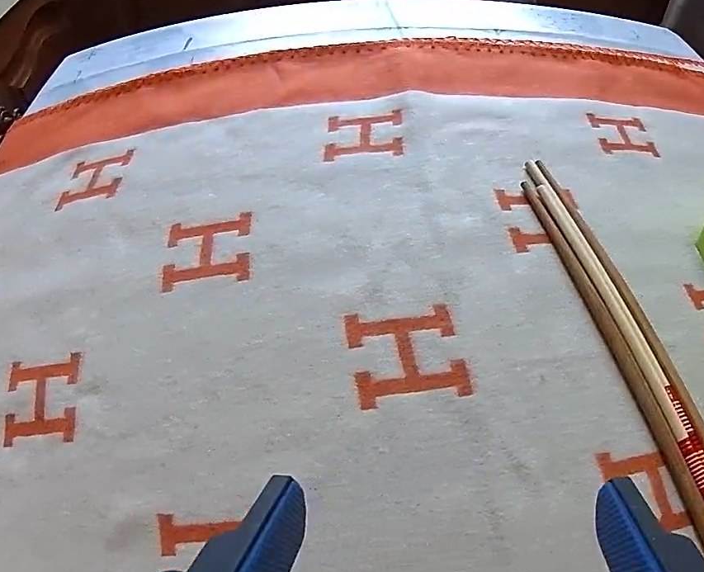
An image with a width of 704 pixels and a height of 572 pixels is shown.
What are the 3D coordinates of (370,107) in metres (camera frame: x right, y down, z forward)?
(0.009, -0.115, 0.314)

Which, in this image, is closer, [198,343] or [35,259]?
[198,343]

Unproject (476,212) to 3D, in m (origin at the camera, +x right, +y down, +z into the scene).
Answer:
(0.063, -0.039, 0.254)

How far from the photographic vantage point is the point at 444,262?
235 millimetres

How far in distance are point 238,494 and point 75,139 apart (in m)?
0.291

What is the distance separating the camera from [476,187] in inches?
10.45

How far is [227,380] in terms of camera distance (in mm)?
205

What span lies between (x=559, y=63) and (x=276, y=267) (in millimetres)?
286

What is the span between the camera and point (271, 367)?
0.207 m

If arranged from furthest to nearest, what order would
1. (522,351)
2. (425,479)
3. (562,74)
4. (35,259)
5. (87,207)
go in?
1. (562,74)
2. (87,207)
3. (35,259)
4. (522,351)
5. (425,479)

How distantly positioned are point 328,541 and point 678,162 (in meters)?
0.313

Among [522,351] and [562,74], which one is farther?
[562,74]

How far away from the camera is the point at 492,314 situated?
21.6 centimetres

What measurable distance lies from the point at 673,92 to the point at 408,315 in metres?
0.325

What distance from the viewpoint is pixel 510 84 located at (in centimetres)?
33.3

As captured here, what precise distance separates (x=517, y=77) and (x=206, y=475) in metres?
0.328

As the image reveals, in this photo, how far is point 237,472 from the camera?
0.594ft

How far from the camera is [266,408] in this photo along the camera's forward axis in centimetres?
19.6

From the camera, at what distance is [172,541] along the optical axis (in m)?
0.166

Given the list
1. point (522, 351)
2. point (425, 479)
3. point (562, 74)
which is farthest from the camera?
point (562, 74)

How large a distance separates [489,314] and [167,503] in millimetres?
156

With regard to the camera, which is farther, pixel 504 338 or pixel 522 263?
pixel 522 263

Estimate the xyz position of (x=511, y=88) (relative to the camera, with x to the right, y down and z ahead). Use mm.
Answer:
(106, -143, 329)
